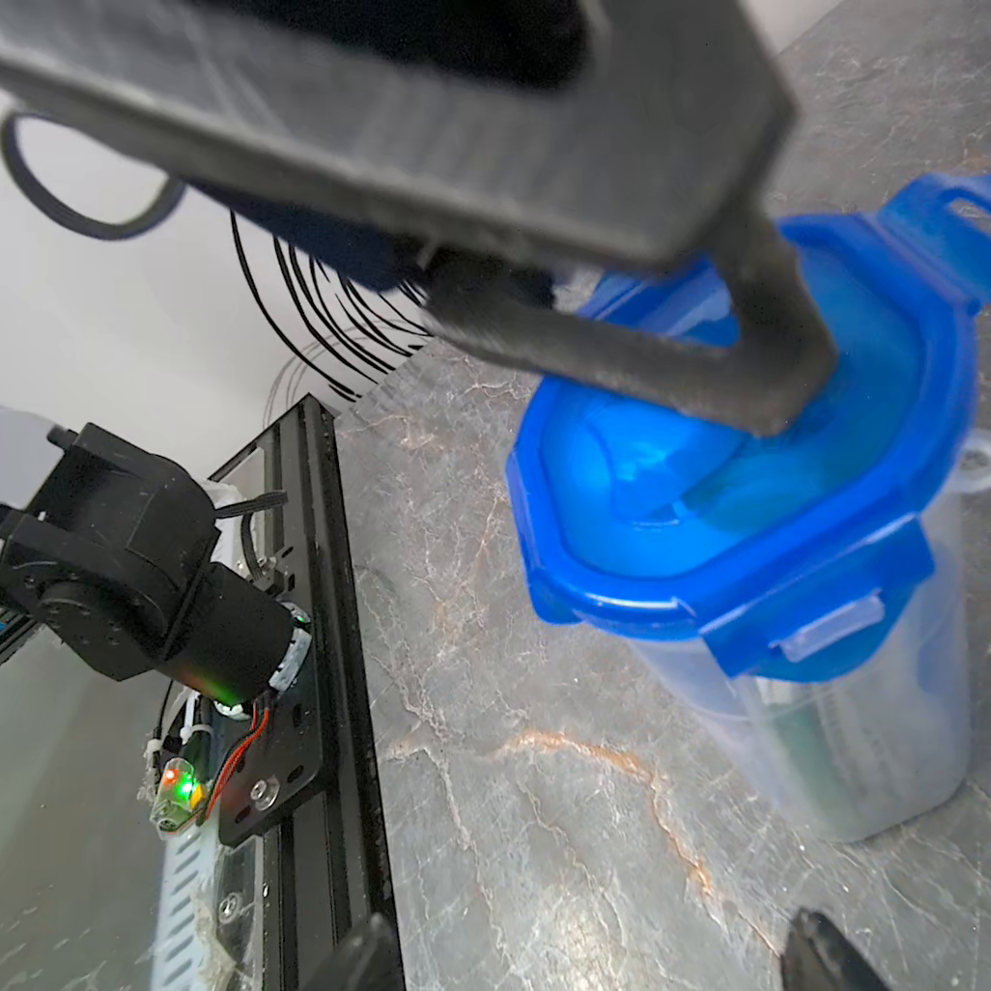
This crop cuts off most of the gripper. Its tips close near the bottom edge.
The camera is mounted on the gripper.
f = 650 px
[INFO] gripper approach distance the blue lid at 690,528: 4.1 cm
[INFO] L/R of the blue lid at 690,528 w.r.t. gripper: Right
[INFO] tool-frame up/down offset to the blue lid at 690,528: Up: 4.5 cm
